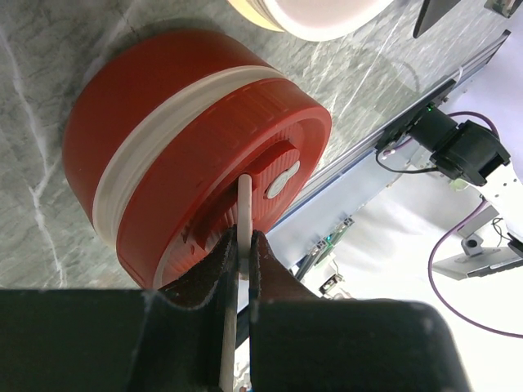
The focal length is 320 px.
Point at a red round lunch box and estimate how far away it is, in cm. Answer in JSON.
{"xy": [164, 122], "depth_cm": 10.7}
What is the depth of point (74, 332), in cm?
3.1
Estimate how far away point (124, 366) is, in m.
0.029
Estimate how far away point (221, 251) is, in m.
0.110
